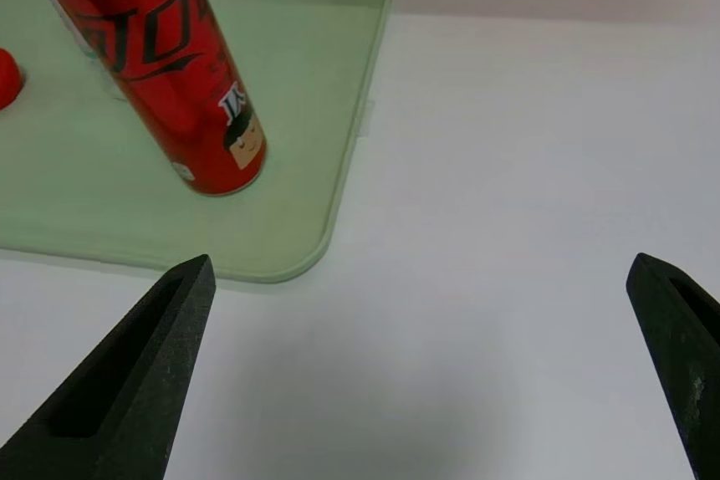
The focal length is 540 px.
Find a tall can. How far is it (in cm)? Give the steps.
Location: (166, 83)
Edge pixels: (129, 102), (221, 33)
Span in pixels = sqrt((221 - 129)**2 + (102 - 33)**2) = 115 px
Actual span ~ 5.3 cm
Distance from the camera = focal length * actual span / span in pixels = 540 * 5.3 / 115 = 24.9 cm
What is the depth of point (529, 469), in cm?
24.3
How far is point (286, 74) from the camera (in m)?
0.36
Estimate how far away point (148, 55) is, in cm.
22.6
